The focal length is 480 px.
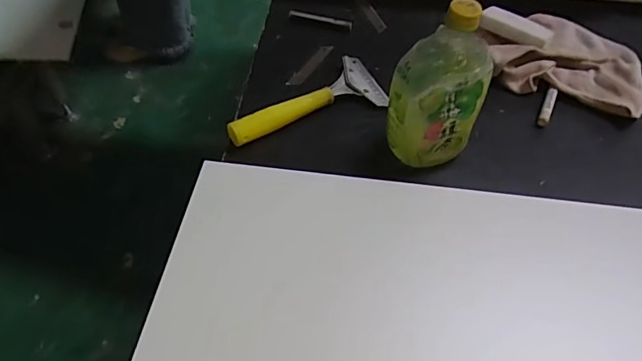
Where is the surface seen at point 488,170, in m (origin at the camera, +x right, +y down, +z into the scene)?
(0.199, -0.012, 0.577)

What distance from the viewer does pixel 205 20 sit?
86.07 inches

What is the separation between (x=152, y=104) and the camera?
1.801 meters

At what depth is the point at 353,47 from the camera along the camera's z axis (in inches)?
28.18

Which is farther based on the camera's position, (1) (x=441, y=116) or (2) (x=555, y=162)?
(2) (x=555, y=162)

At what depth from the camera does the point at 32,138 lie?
150.0cm

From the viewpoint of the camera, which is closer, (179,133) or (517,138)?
(517,138)

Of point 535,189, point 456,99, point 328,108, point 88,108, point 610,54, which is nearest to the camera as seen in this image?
point 456,99

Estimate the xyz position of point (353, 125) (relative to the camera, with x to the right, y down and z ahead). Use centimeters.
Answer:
(4.2, -7.0, 61.5)

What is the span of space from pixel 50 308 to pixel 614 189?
1317 millimetres

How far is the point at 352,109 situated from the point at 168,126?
1.271 m

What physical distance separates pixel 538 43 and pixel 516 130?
0.152 metres

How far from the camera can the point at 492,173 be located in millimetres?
575

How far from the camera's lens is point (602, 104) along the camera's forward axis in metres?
0.620

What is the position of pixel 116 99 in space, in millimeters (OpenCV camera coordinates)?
(-748, -295, 1770)

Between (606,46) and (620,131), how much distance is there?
163 mm

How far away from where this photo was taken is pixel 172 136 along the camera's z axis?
1.725m

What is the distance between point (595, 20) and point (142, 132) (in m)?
1.427

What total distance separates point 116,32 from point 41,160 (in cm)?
62.3

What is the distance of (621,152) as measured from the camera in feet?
1.955

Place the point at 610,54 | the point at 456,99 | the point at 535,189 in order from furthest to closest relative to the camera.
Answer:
the point at 610,54 > the point at 535,189 > the point at 456,99

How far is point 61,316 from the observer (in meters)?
1.282

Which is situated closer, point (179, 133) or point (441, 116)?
point (441, 116)
